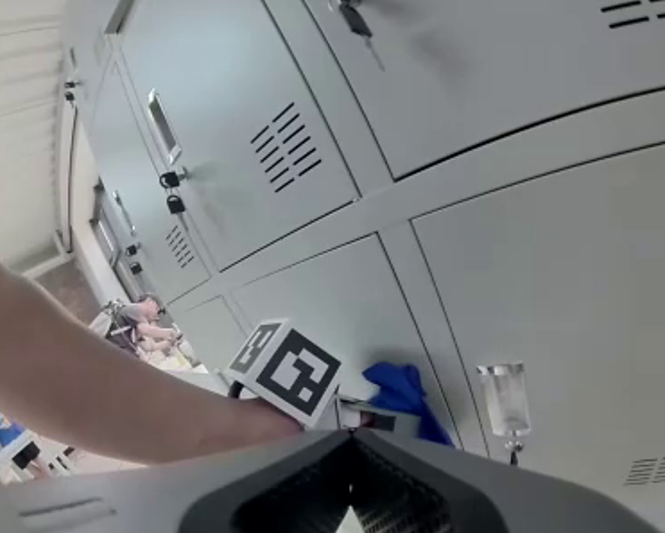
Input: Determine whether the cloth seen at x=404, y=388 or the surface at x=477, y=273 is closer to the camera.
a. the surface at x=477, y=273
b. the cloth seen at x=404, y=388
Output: a.
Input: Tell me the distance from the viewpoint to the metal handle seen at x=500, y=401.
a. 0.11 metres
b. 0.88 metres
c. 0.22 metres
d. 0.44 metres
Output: c.
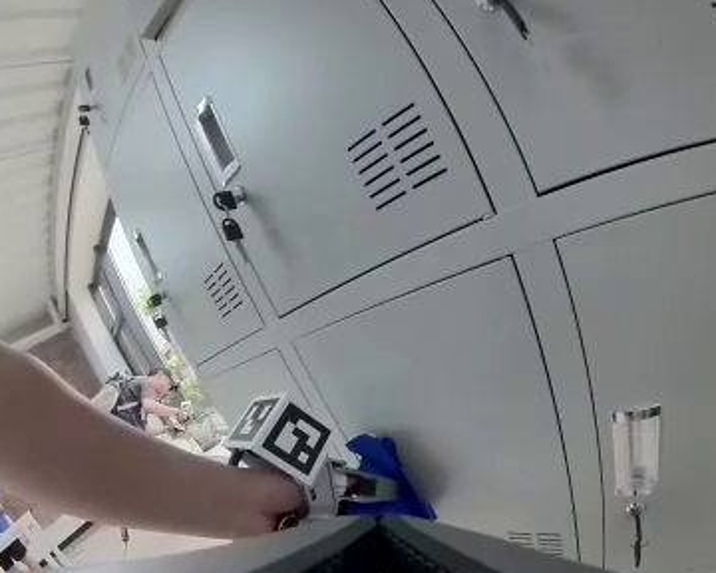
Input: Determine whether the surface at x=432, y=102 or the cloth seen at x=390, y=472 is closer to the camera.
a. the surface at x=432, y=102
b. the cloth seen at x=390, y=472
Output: a.
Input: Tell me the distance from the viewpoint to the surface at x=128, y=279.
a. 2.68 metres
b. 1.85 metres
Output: a.
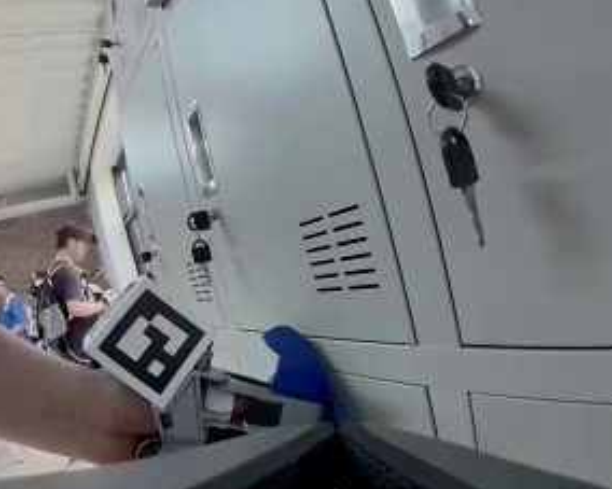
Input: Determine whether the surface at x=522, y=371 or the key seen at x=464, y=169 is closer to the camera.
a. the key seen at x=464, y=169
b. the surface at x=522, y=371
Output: a.
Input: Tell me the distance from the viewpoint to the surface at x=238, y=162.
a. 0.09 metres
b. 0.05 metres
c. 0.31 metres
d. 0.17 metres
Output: c.
